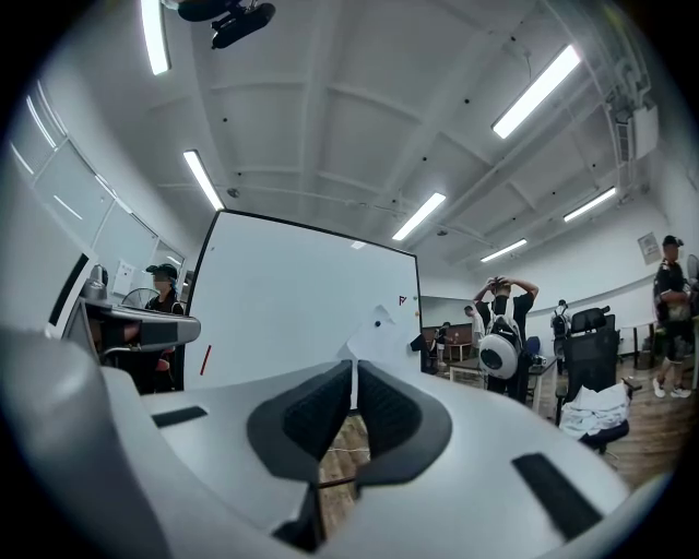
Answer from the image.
Input: Looking at this photo, is pixel <425, 262> or pixel <292, 345> farther from where the picture was taken?
Output: The farther one is pixel <425, 262>.
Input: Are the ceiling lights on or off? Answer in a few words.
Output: They are on.
Input: Please determine whether pixel <279, 147> is closer to the camera than the paper near <377, 333>. Answer yes or no.
Output: no
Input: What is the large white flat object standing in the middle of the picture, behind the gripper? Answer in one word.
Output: Whiteboard
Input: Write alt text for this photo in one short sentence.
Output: A fisheye view past a gripper's jaws shows a whiteboard and several people in a bright room.
Input: I need to know if pixel <330, 330> is closer than 100 centimeters to the camera. Answer yes or no.
Output: yes
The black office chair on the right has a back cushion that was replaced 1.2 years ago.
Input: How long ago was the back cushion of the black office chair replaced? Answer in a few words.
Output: 1.2 years ago
